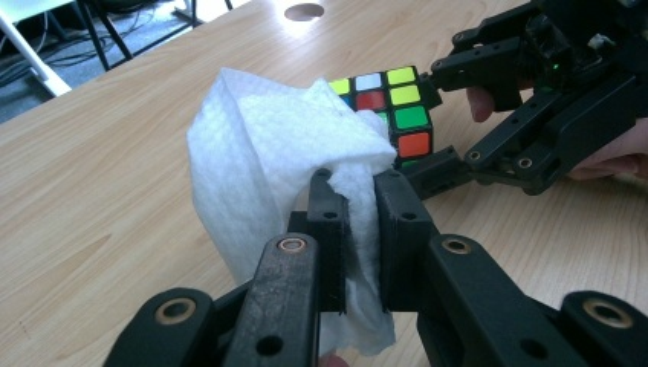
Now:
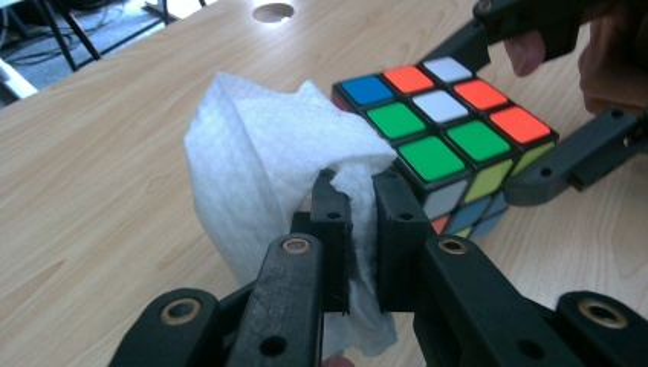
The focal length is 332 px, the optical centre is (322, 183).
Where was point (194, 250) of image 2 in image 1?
hidden
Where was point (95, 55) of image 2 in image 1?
[128, 56]
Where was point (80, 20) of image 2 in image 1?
[115, 24]
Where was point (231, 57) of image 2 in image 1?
[264, 53]
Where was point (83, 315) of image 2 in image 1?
[128, 284]
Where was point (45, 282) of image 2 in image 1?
[94, 253]
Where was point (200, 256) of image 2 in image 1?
hidden
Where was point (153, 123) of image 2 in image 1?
[191, 112]
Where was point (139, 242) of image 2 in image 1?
[179, 220]
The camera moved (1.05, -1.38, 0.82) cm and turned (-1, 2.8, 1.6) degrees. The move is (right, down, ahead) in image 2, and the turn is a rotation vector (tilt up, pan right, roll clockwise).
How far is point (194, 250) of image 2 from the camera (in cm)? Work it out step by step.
Match in image 1: hidden, so can't triangulate
Depth by eye ≈ 20.9 cm
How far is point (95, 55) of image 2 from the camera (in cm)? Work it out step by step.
Match in image 1: (128, 56)
Lens distortion: small
With the camera's turn undone = (128, 56) rotated by (1, -2.8, -1.6) degrees = (100, 51)
Disparity in x = 100 - 95 = 5 px, too small to triangulate
Depth by eye ≈ 94.3 cm
